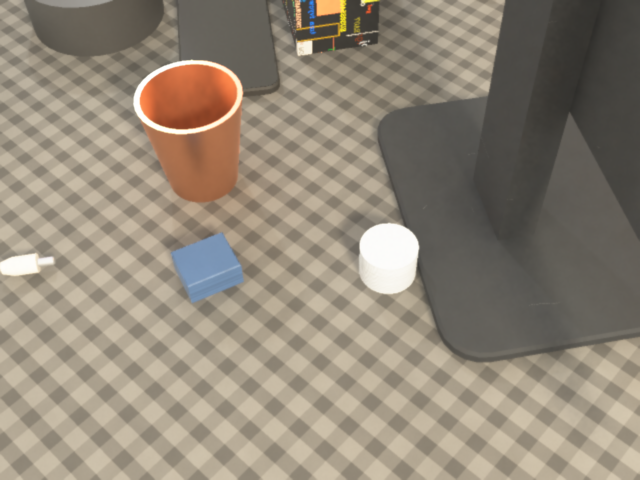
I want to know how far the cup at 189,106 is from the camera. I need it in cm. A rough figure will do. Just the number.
58
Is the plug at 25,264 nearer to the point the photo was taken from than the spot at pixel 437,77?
yes
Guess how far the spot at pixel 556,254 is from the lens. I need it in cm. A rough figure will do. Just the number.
53
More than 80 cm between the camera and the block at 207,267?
no
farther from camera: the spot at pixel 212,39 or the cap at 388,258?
spot at pixel 212,39
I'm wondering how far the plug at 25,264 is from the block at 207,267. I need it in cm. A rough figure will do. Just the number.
12
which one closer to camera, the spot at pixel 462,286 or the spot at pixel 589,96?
spot at pixel 589,96
